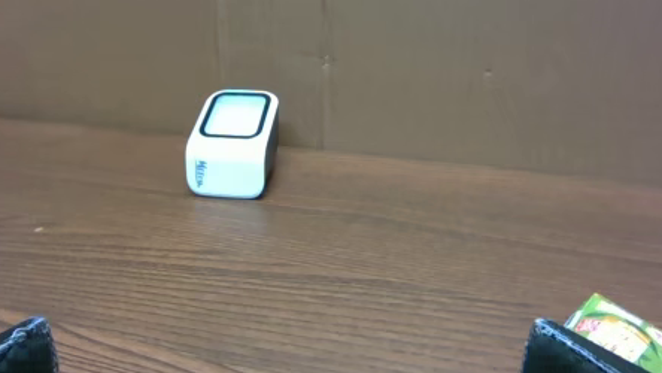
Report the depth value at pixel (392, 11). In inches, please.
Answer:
The depth is 22.4 in.
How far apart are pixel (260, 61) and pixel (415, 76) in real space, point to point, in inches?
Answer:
About 8.0 in apart.
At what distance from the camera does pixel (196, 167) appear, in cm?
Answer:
About 52.9 cm.
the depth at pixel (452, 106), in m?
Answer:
Approximately 0.602 m.
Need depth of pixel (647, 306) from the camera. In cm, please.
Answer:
It's about 39.4 cm away.
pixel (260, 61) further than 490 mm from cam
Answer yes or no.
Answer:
Yes
